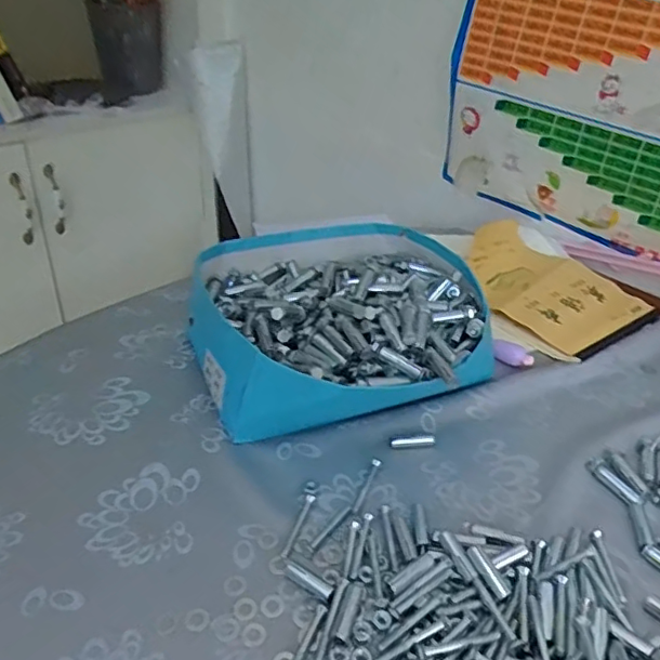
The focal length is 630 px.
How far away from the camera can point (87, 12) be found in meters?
1.23

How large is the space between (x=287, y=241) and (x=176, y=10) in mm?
839

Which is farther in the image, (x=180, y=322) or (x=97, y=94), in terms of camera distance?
(x=97, y=94)

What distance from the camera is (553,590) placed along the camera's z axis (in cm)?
43.6

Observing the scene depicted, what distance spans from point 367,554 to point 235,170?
114.6 cm

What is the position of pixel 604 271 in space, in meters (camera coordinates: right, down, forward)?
(0.375, -0.081, 0.857)

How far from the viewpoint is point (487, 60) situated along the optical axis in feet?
2.86

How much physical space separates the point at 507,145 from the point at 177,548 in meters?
0.71

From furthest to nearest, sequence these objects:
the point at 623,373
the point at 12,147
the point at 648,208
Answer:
1. the point at 12,147
2. the point at 648,208
3. the point at 623,373

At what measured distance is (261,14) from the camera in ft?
4.23

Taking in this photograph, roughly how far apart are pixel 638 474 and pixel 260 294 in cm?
38.7

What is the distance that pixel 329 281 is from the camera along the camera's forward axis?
25.51 inches

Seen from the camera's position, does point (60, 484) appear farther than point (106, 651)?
Yes

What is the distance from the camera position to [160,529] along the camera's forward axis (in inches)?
18.84

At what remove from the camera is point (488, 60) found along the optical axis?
87.1cm

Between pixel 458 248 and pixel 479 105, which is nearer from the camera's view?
pixel 479 105

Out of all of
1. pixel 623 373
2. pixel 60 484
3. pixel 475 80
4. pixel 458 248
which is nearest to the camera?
pixel 60 484

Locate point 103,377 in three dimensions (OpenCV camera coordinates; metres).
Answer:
(-0.227, 0.047, 0.627)

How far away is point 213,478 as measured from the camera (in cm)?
53.2

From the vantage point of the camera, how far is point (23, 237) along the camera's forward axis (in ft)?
4.15

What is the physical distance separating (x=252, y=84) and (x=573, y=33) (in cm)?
75.2

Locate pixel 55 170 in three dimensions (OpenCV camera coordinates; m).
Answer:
(-0.519, -0.302, 1.186)

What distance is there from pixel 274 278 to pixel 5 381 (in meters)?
0.30
